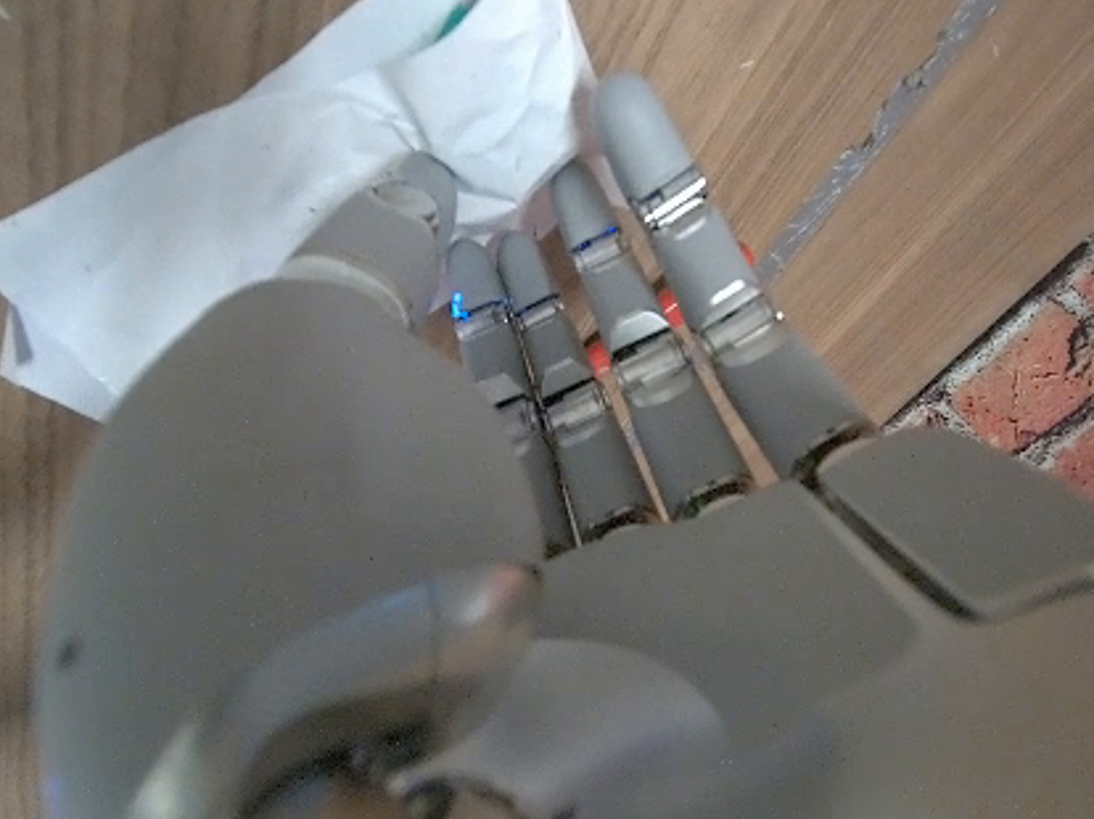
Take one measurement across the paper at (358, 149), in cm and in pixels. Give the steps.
Actual size ≈ 15.0 cm
Endpoints: (3, 377), (571, 14)
Size in pixels = √((571 − 3)² + (377 − 14)²) = 674 px
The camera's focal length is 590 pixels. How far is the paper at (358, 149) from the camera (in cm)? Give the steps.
Distance from the camera = focal length × actual size / size in pixels = 590 × 15.0 / 674 = 13.1 cm
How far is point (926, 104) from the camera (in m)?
0.208
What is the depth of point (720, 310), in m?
0.101
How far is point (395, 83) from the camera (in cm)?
12.3
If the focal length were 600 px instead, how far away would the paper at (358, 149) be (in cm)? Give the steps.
Distance from the camera = focal length × actual size / size in pixels = 600 × 15.0 / 674 = 13.4 cm
